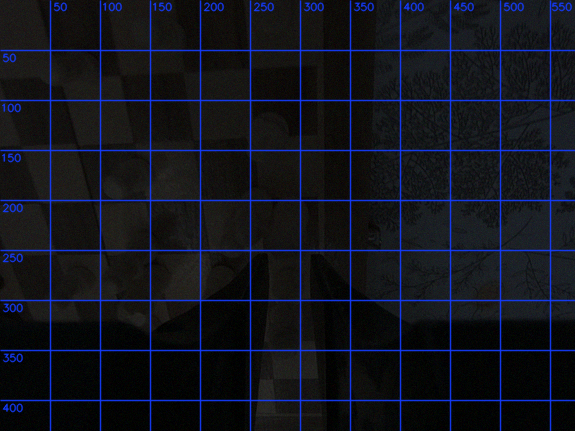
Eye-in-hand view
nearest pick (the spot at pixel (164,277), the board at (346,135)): The board at (346,135)
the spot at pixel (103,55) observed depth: 15.6 cm
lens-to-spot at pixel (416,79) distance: 17.9 cm
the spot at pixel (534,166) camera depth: 19.3 cm
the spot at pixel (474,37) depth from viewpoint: 17.1 cm
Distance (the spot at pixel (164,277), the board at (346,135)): 12.3 cm
